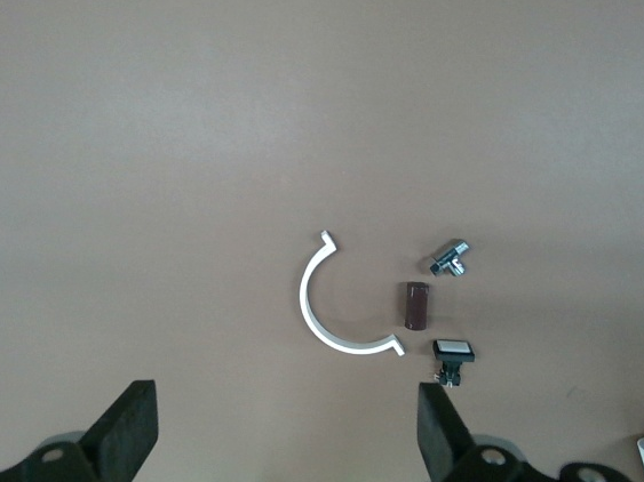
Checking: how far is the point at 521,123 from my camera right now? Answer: About 570 millimeters.
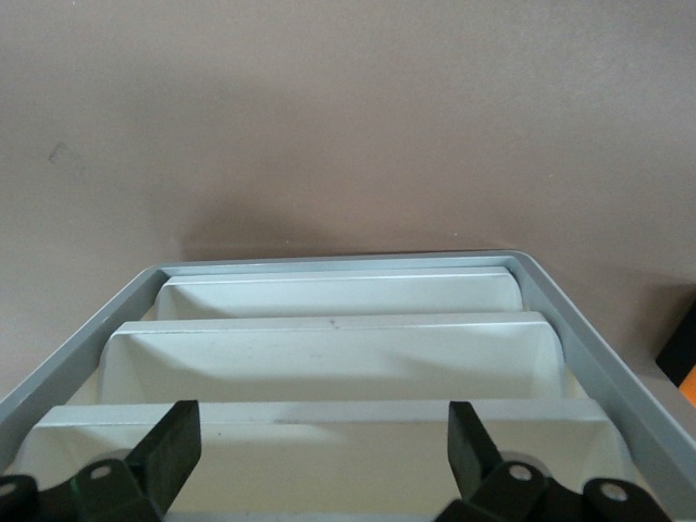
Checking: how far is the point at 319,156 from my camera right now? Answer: About 286 millimeters.
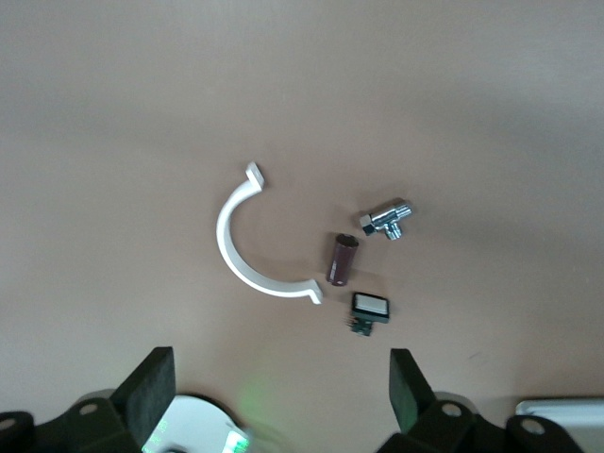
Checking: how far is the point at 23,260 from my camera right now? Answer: About 545 millimeters.
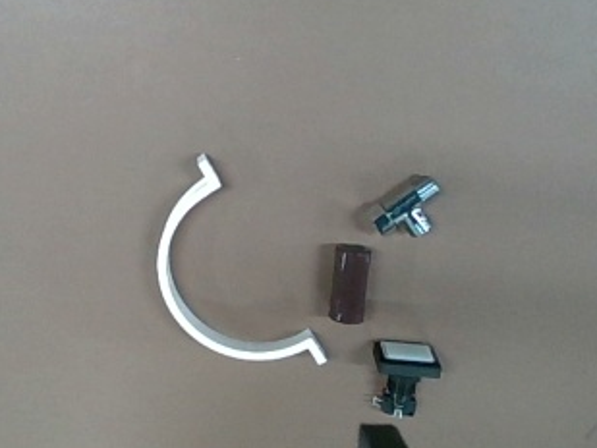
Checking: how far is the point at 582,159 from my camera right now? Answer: About 639 millimeters.
